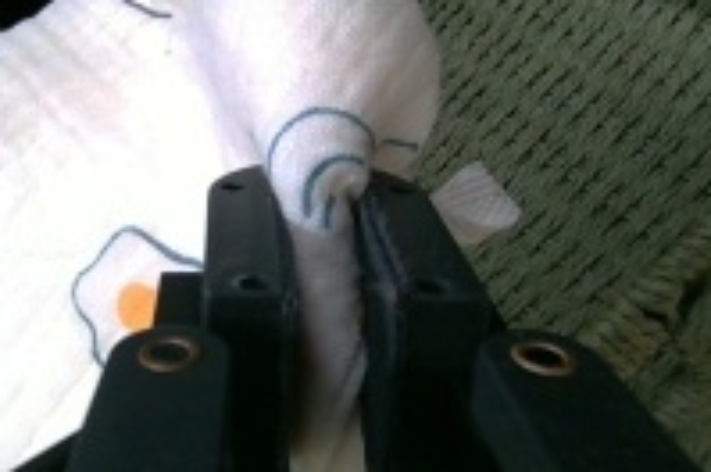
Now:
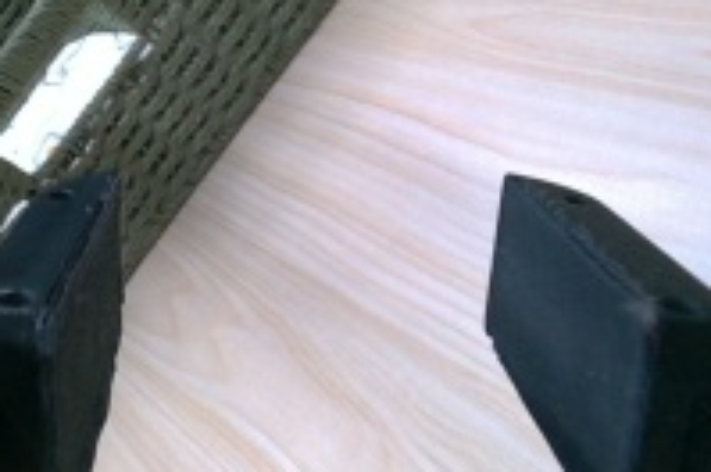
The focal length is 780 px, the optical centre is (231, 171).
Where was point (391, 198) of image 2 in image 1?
out of view
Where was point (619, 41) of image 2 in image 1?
out of view
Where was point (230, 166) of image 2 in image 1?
out of view
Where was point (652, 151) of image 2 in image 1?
out of view
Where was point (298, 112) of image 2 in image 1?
out of view
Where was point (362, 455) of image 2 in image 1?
out of view
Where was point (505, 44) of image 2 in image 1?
out of view
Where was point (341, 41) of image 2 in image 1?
out of view
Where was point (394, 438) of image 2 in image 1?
out of view
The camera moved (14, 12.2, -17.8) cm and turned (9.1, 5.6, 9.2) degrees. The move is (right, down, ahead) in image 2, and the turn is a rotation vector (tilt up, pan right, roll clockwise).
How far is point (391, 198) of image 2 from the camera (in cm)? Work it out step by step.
In image 1: out of view, so can't triangulate
Estimated depth ≈ 31.4 cm
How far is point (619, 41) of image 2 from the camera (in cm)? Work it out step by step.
In image 1: out of view, so can't triangulate
Estimated depth ≈ 28.5 cm
